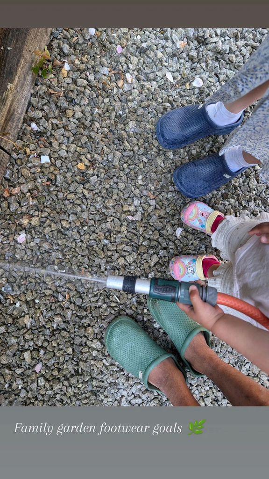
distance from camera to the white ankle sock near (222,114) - 1.19 m.
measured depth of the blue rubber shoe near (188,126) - 1.24 m.
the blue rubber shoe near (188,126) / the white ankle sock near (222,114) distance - 0.10 m.
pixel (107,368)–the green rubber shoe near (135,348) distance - 0.11 m.
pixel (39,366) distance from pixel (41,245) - 0.34 m.
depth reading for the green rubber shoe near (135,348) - 1.21 m.
